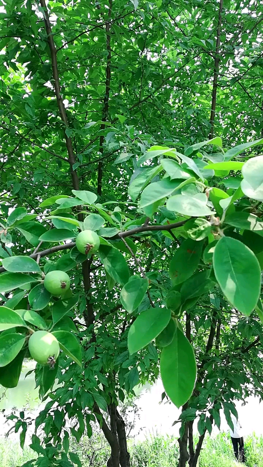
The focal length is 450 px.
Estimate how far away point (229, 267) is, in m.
0.382
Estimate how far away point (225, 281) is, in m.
0.374
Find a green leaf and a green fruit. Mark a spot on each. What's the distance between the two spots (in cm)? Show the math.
Green leaf: at (178, 369), depth ≈ 42.2 cm
Green fruit: at (44, 348), depth ≈ 43.7 cm
Difference in the image plane ≈ 12.8 cm
Depth difference = 43.7 - 42.2 = 1.5 cm
Total distance = √(difference in the image plane² + depth difference²) = √(12.8² + 1.5²) = 12.9 cm
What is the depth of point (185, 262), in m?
0.468
